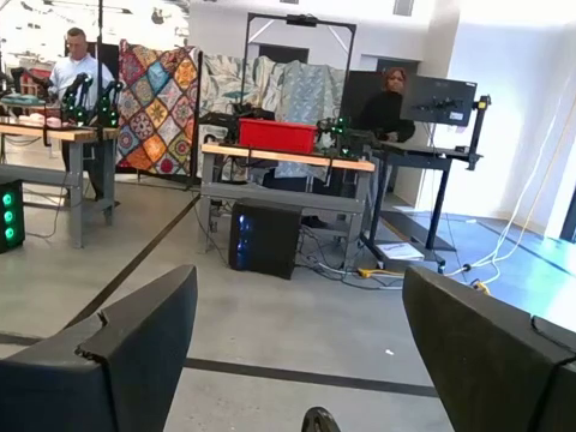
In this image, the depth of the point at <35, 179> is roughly 2.649 meters.
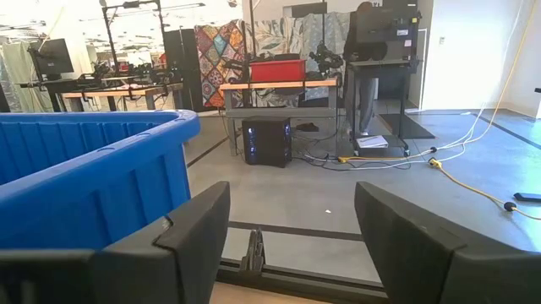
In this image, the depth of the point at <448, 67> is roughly 4.457 meters.
